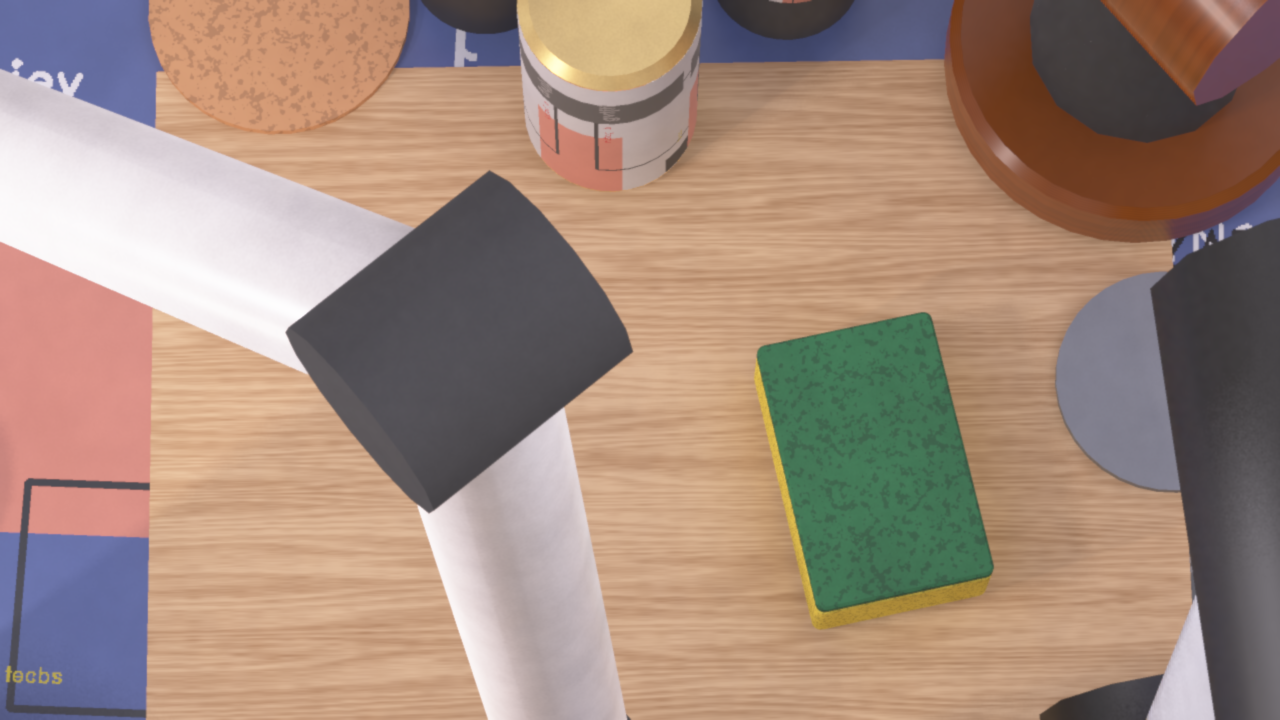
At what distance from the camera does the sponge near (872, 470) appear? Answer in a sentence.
That's 1.48 metres.
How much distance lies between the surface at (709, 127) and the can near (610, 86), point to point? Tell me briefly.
Straight line: 0.13 metres.
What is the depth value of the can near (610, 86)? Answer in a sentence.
It's about 1.44 metres away.
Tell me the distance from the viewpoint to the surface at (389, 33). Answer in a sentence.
Its depth is about 1.56 metres.
